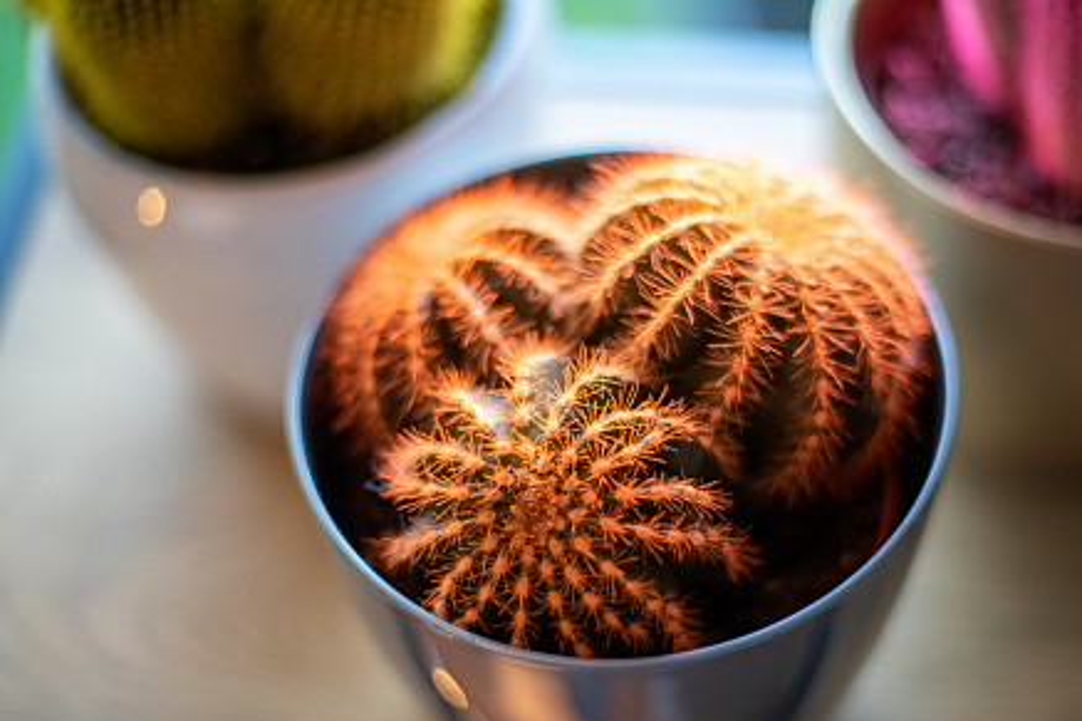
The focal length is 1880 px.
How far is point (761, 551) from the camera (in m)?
0.192
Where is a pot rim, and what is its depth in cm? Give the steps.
Position in the image: (652, 660)
Edge pixels: (320, 526), (934, 491)
Size in the image = sqrt((934 - 320)**2 + (526 - 491)**2) = 615 px
Physical size ~ 6.1 cm
Depth = focal length * physical size / size in the image = 1880 * 6.1 / 615 = 18.6 cm
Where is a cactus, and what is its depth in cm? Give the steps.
Position in the image: (555, 506)
Edge pixels: (387, 452), (744, 571)
Size in the image = sqrt((744 - 387)**2 + (571 - 452)**2) = 376 px
Physical size ~ 3.6 cm
Depth = focal length * physical size / size in the image = 1880 * 3.6 / 376 = 18.0 cm
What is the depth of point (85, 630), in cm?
23.7
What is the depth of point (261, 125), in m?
0.238
